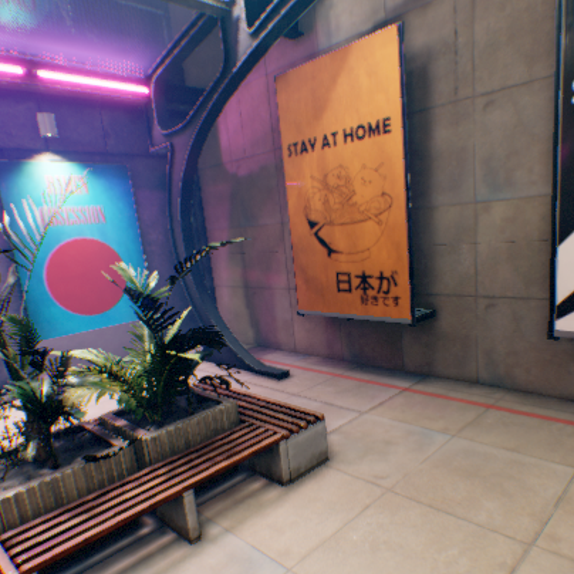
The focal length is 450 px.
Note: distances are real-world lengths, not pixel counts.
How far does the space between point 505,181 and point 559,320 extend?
2296 mm

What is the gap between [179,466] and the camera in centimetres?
461

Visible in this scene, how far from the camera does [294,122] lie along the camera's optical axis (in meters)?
8.46

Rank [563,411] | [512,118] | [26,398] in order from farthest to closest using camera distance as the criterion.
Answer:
1. [512,118]
2. [563,411]
3. [26,398]

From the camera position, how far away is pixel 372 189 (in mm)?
7430

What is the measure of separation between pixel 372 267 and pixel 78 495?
532 cm

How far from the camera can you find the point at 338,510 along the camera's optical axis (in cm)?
444

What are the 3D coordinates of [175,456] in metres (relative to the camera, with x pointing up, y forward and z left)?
(-1.82, 4.77, 1.17)

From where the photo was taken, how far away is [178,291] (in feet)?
39.3

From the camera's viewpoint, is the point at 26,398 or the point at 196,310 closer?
the point at 26,398

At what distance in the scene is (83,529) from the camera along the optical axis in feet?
12.1

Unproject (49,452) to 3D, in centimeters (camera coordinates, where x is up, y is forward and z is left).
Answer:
(-166, 456, 233)

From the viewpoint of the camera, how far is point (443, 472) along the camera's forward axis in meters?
4.88

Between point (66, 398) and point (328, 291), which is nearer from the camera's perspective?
point (66, 398)

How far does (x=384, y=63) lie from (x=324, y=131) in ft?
4.77

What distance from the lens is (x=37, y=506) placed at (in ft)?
13.1

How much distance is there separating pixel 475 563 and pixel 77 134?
1062 centimetres

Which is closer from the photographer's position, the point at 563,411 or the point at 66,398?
the point at 66,398

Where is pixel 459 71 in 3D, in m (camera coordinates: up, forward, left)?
(3.20, 7.01, -2.63)

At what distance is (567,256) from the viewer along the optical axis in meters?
5.43

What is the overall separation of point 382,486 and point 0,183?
8.90 metres

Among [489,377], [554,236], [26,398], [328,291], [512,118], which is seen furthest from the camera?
[328,291]

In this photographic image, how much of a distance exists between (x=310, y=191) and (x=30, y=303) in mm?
6079
